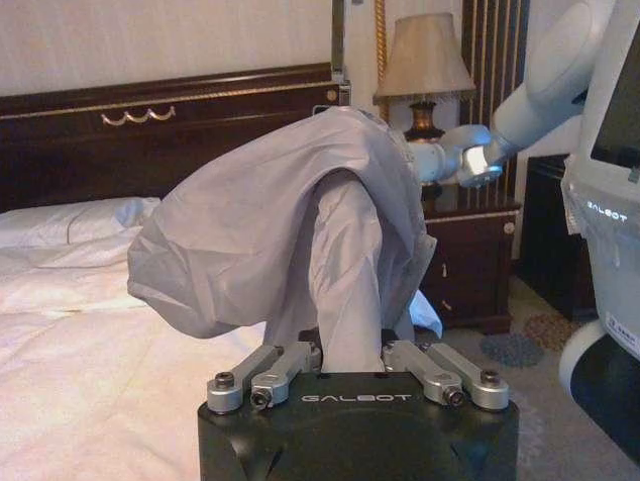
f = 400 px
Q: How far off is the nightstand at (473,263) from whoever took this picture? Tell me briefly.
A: In camera coordinates, the nightstand at (473,263) has a depth of 1.69 m.
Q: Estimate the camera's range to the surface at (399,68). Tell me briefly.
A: The depth of the surface at (399,68) is 1.62 m.
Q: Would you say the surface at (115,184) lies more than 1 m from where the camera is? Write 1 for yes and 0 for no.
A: 1
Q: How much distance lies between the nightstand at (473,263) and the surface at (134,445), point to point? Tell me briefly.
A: The distance of the nightstand at (473,263) from the surface at (134,445) is about 1.45 m.
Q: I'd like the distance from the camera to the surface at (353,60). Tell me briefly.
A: From the viewpoint of this photo, the surface at (353,60) is 1.89 m away.
